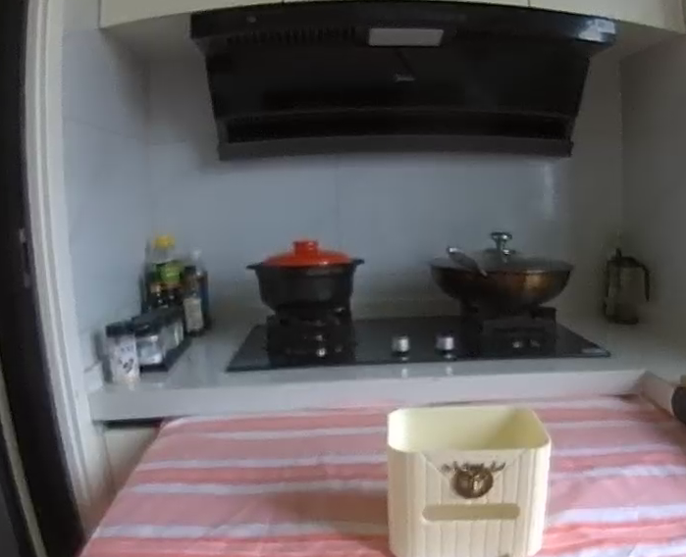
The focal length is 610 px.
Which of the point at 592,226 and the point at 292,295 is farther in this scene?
the point at 592,226

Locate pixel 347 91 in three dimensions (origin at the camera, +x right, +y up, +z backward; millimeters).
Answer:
(8, 443, -1381)

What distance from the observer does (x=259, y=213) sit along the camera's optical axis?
1563 millimetres

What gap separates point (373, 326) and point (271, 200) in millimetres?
427

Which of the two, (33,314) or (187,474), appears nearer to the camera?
(187,474)

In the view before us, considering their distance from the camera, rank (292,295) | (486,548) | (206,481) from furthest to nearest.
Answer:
(292,295), (206,481), (486,548)

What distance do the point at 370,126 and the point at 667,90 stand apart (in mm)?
727

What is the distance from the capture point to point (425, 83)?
1.374 meters

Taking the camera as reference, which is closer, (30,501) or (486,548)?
(486,548)

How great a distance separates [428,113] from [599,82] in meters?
0.531

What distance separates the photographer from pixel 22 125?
0.887 metres

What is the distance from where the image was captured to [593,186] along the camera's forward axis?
156.4cm

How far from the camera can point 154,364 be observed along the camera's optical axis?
114.8 cm

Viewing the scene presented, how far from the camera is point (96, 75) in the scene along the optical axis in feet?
3.711

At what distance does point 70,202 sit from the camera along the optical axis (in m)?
1.003

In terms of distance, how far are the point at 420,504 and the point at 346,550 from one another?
10.4cm

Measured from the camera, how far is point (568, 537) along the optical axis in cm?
57.4

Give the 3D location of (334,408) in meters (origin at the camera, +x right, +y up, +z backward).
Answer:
(-0.015, -0.220, -1.013)

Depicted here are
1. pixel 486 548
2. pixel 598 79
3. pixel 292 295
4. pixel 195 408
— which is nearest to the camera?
pixel 486 548

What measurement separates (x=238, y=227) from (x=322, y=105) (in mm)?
390

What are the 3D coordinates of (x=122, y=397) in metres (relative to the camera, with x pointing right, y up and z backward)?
(-0.397, -0.199, -1.021)

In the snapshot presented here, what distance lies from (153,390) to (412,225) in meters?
0.821

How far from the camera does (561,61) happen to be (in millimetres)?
1328
